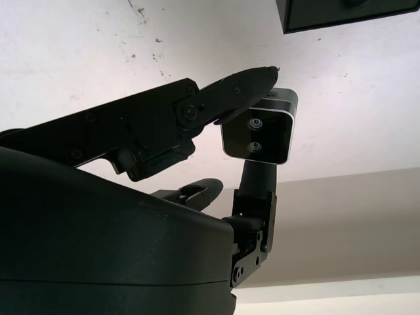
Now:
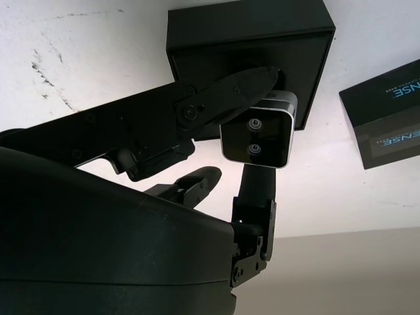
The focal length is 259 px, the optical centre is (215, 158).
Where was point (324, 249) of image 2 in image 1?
[351, 190]
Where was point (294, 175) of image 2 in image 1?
[352, 97]
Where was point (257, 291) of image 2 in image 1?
[283, 231]
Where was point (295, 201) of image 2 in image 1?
[341, 132]
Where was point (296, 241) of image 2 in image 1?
[322, 183]
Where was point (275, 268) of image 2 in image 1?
[301, 209]
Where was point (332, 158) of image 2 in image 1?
[402, 72]
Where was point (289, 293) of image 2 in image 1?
[315, 232]
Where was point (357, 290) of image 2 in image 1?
[383, 227]
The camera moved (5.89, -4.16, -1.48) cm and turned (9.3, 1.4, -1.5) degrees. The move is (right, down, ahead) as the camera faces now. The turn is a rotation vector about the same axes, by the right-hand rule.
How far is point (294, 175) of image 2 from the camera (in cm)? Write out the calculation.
Same point in image 1: (352, 97)
Lens distortion: small
Corrected for the turn = (352, 97) rotated by (-9.3, -1.4, 1.5) degrees = (342, 144)
Disparity in x = 342 - 294 = 48 px
Pixels from centre = 342 - 215 = 127 px
Depth = (focal length * move right - pixels from centre * move ahead) / disparity = (259 * 5.89 - 127 * (-1.48)) / 48 = (1525.51 - (-187.96)) / 48 = 1713.47 / 48 = 35.7 cm
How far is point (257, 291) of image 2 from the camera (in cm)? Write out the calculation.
Same point in image 1: (283, 231)
Lens distortion: small
Corrected for the turn = (283, 231) rotated by (-9.3, -1.4, 1.5) degrees = (278, 280)
Disparity in x = 278 - 257 = 21 px
Pixels from centre = 278 - 215 = 63 px
Depth = (focal length * move right - pixels from centre * move ahead) / disparity = (259 * 5.89 - 63 * (-1.48)) / 21 = (1525.51 - (-93.24)) / 21 = 1618.75 / 21 = 77.1 cm
